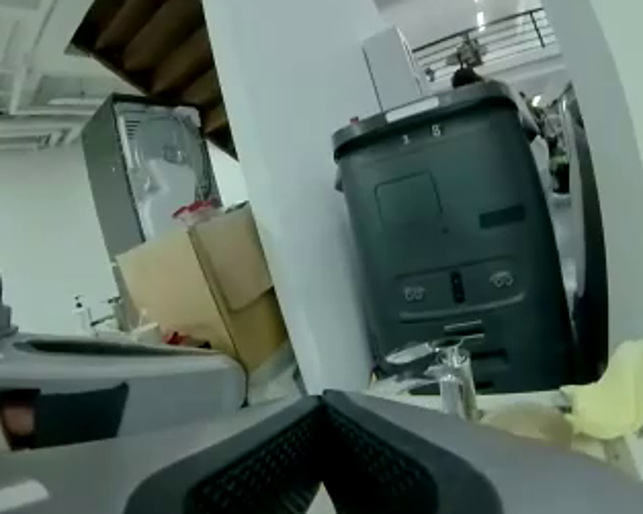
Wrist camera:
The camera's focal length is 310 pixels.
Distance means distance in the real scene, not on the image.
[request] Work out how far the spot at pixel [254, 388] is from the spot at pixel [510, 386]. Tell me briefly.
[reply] ~36.7 in
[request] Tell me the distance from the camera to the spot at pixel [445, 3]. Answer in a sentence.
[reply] The spot at pixel [445, 3] sits about 168.0 in away.
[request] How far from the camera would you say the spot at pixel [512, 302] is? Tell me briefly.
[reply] Maybe 28.0 in.
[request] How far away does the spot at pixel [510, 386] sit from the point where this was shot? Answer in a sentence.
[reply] Its depth is about 29.5 in.
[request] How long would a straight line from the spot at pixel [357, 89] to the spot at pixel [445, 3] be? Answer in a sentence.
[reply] It comes to 192.6 in.
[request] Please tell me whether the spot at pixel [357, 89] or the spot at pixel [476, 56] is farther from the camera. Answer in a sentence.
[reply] The more distant is the spot at pixel [476, 56].
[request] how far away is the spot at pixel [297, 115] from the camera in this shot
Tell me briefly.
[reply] Maybe 40.6 in.
